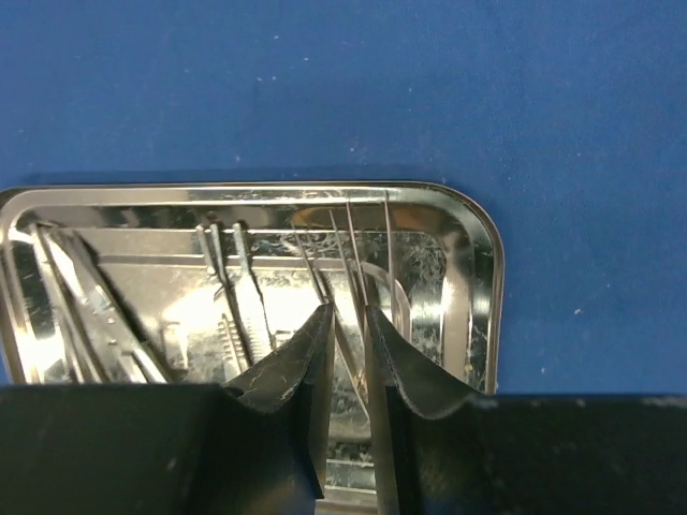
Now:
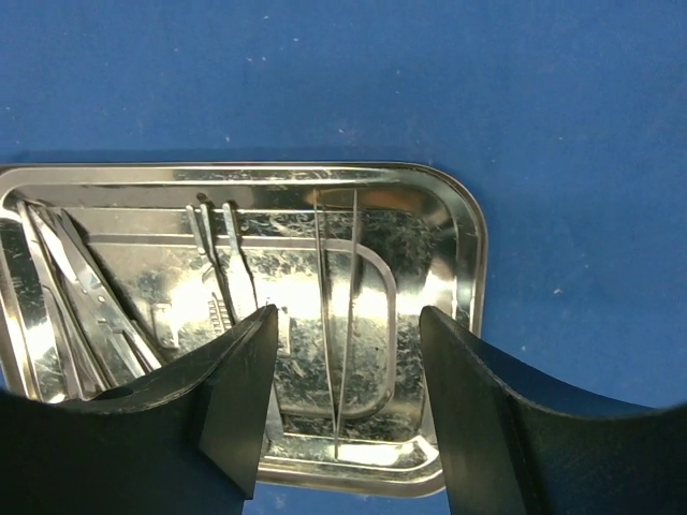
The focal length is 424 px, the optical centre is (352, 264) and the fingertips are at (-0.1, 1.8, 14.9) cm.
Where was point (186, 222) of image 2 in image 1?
[196, 242]
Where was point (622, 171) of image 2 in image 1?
[644, 187]
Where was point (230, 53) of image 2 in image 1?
[240, 73]
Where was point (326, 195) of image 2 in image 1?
[338, 215]
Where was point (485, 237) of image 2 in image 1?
[502, 256]
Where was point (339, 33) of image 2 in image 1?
[350, 52]
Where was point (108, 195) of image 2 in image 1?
[119, 216]
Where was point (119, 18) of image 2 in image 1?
[130, 40]
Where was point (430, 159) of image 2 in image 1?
[444, 177]
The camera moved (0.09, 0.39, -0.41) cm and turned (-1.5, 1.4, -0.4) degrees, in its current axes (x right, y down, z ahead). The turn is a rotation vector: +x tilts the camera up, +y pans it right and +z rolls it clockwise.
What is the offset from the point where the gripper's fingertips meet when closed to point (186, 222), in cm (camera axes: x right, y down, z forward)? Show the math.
Same point in image 1: (196, 242)
Lens distortion: small
Corrected for the turn = (196, 242) rotated by (1.5, -1.4, 0.4) degrees = (184, 229)
Shift in y = 229 - 222 = 7 px, too small to triangulate
Depth by eye ≈ 19.5 cm
Right of the camera = (x - centre x) * depth / focal length = (186 - 352) * 19.5 / 424 = -7.6 cm
Down from the camera = (y - centre y) * depth / focal length = (222 - 264) * 19.5 / 424 = -1.9 cm
From the fingertips = (right, down, depth) - fingertips = (-7.6, -1.9, 19.5) - (-0.1, 1.8, 14.9) = (-7.5, -3.7, 4.6) cm
Would the fingertips close on that exact spot? no
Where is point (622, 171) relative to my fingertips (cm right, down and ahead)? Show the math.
Same point in image 1: (644, 187)
Lens distortion: small
Corrected for the turn = (644, 187) rotated by (1.5, -1.4, 0.4) degrees = (631, 179)
Shift in x = 631 - 622 = 9 px, too small to triangulate
Depth by eye ≈ 16.1 cm
Right of the camera ≈ 10.4 cm
Down from the camera ≈ -3.6 cm
From the fingertips = (right, down, depth) - fingertips = (10.4, -3.6, 16.1) - (-0.1, 1.8, 14.9) = (10.5, -5.4, 1.2) cm
Would the fingertips close on that exact spot? no
